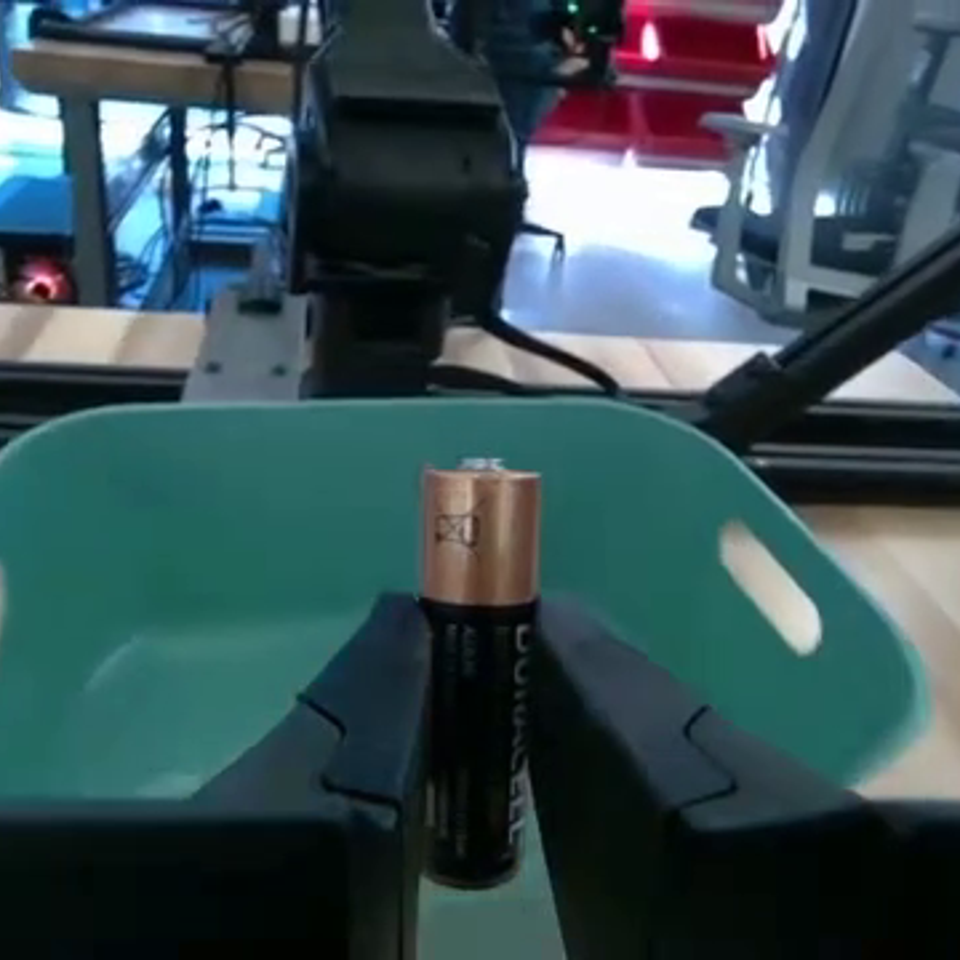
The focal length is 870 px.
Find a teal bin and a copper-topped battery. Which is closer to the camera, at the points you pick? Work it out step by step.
Teal bin: pixel (188, 537), depth ~ 26.4 cm
Copper-topped battery: pixel (478, 497), depth ~ 9.9 cm
Comparison: 9.9 < 26.4
Closer: copper-topped battery
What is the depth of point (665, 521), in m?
0.274
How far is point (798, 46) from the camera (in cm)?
281.3
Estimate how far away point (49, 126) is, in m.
4.080
